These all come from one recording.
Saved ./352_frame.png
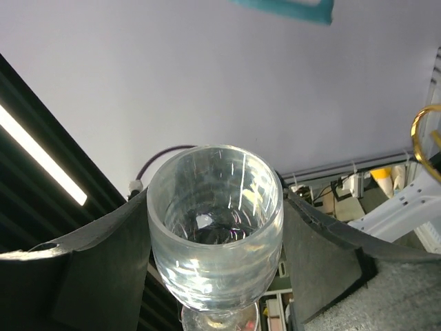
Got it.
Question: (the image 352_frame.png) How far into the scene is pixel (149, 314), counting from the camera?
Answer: 298.4cm

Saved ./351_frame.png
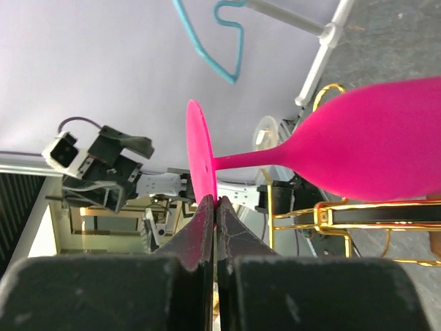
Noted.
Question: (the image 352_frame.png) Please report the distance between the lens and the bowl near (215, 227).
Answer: 17.1cm

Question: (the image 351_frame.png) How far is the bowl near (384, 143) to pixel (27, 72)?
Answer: 82.5cm

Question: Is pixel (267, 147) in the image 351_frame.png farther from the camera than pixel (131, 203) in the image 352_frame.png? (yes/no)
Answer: yes

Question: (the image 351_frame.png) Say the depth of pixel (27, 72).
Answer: 70.6cm

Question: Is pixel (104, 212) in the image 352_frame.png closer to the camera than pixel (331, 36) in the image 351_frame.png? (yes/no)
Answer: no

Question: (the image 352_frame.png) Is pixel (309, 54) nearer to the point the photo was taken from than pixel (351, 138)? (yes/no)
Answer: yes

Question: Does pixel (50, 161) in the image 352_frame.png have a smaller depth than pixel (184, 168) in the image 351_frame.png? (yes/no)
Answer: no

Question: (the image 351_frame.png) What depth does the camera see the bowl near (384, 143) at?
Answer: 14.9cm

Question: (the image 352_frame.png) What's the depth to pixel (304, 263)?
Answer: 9.9cm

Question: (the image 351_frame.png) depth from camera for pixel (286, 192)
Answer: 65.5cm

